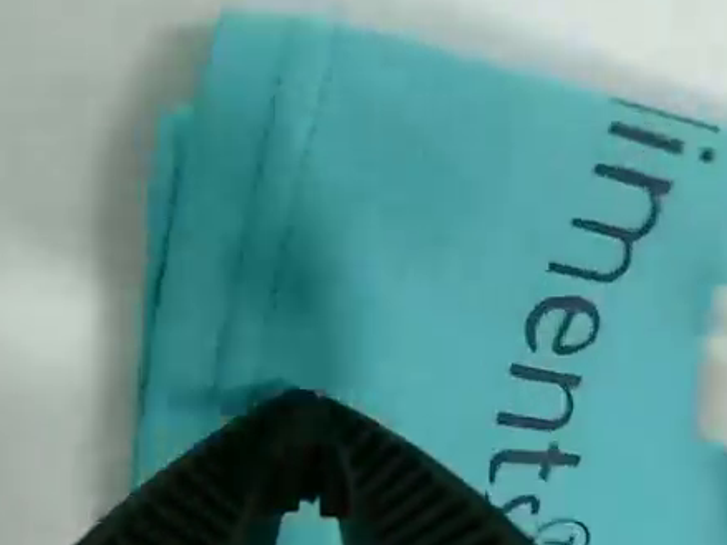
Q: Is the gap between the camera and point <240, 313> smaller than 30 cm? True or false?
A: true
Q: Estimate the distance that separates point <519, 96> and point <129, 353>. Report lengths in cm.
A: roughly 8.6 cm
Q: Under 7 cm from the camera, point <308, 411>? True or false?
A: false
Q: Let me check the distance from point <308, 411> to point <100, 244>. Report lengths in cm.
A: roughly 5.1 cm
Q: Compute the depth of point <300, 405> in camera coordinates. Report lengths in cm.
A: roughly 12.3 cm
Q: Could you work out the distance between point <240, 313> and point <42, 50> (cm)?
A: roughly 5.5 cm
